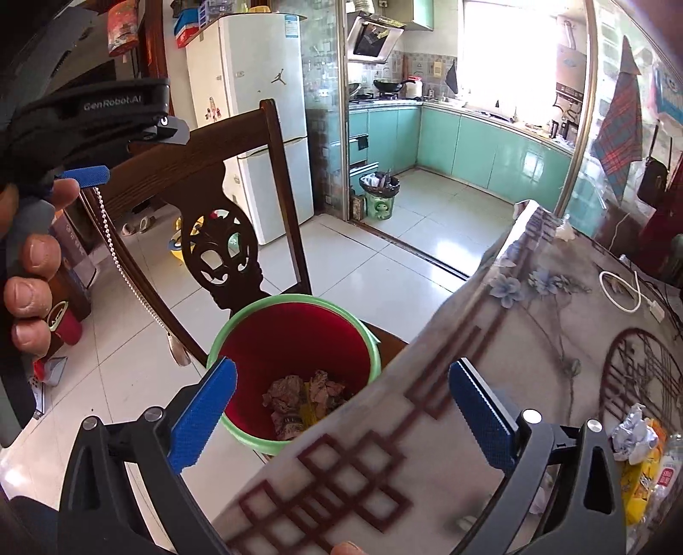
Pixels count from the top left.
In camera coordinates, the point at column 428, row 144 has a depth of 236 centimeters.
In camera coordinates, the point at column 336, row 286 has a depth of 139 centimeters.
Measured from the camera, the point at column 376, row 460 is 18 centimeters away.
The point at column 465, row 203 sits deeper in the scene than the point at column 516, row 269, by 171 centimeters.
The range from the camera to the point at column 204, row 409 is 8 centimeters.
